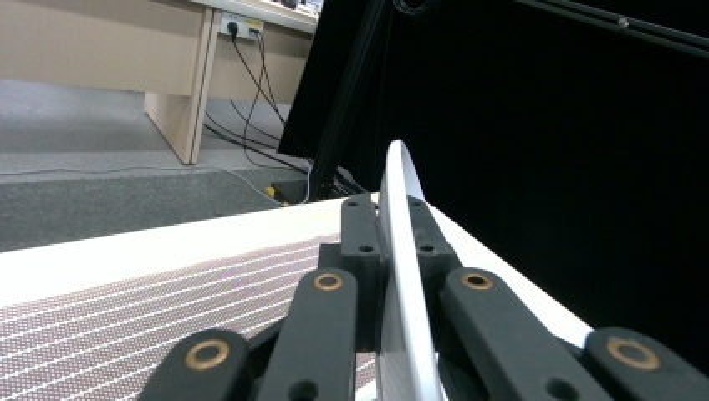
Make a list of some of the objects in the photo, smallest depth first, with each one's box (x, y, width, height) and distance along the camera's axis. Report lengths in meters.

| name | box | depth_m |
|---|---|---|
| striped woven placemat | [0, 236, 338, 165] | 0.223 |
| wooden desk | [0, 0, 311, 164] | 1.343 |
| white power strip | [219, 12, 45, 28] | 1.415 |

